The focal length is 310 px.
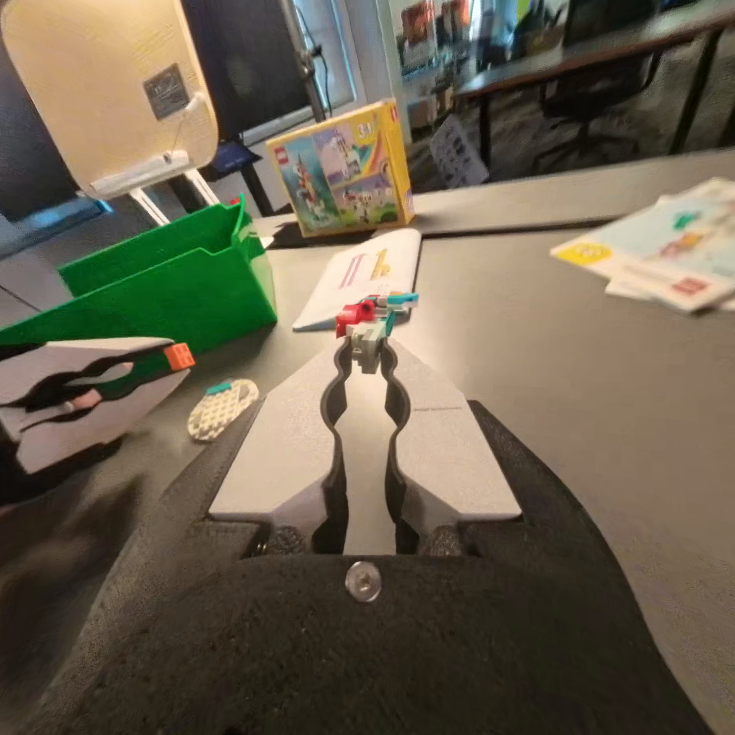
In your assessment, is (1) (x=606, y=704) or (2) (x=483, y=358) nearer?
(1) (x=606, y=704)

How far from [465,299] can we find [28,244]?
2.971 metres

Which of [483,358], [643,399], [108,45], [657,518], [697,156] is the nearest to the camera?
[657,518]

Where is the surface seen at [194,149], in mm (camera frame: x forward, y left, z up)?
(417, 234, 295)

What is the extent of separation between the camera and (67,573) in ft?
0.644

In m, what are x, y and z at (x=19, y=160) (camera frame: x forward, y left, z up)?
(1.011, 1.140, 0.677)

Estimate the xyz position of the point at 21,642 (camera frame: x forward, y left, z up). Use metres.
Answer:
(0.174, 0.195, -0.155)

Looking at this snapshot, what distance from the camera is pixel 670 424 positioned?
0.156 meters

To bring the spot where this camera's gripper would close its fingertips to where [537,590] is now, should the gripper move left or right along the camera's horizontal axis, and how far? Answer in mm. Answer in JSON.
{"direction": "right", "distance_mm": 27}

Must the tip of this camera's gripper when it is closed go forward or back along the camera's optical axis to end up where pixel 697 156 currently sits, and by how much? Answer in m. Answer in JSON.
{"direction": "forward", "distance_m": 0.196}

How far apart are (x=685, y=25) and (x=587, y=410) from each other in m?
2.223

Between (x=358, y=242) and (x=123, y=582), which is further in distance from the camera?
(x=358, y=242)

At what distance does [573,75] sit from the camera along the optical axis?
1.947 m

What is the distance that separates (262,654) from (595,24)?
3323 millimetres

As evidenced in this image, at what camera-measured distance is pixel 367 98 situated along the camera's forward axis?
434.6 centimetres

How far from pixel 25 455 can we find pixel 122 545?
0.079 m

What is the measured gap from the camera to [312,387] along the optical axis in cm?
10.1

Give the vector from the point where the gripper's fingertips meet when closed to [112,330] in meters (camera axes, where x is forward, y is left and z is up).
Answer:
(0.148, 0.248, 0.023)

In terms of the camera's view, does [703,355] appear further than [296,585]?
Yes

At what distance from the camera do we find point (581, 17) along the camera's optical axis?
2007 millimetres

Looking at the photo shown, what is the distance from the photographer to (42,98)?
47.3 cm

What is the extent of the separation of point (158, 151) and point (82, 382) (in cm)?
39.7

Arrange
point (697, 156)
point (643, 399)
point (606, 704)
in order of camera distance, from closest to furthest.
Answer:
point (606, 704), point (643, 399), point (697, 156)

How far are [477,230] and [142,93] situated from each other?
47.3cm

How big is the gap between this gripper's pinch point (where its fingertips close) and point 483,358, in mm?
110

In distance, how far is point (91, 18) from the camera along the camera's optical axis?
1.263ft

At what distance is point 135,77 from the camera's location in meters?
0.399
